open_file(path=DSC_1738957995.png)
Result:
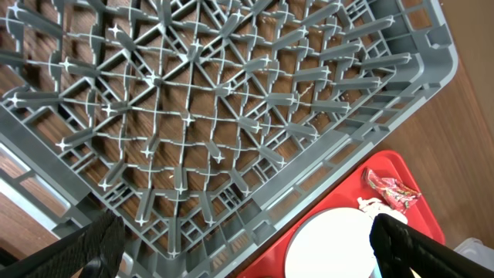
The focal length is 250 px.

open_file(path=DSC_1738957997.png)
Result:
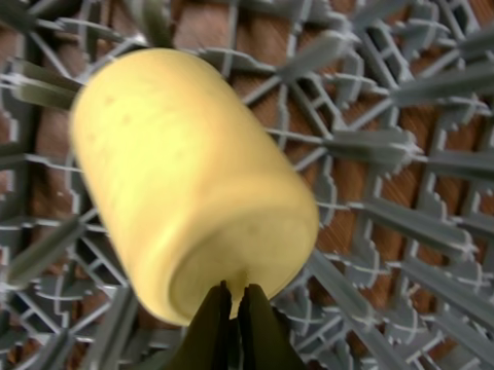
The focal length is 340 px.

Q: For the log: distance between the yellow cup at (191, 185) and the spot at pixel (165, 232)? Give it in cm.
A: approx. 1.4 centimeters
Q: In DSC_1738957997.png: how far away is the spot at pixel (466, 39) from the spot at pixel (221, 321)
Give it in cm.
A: approx. 22.6 centimeters
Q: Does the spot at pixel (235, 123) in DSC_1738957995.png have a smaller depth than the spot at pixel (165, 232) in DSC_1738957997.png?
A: no
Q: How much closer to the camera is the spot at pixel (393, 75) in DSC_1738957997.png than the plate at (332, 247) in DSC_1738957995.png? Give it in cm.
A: 22.9 centimeters
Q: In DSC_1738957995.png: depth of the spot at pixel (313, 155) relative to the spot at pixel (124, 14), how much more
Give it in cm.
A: approx. 6.6 centimeters
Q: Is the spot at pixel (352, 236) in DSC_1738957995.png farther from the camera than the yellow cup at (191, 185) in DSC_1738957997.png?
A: yes
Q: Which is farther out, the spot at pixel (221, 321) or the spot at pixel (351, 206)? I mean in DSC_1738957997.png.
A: the spot at pixel (351, 206)
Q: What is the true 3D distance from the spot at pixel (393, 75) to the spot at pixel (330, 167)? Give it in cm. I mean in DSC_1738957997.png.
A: approx. 6.9 centimeters
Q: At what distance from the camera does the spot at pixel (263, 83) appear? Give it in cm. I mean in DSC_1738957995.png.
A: approx. 35.3 centimeters
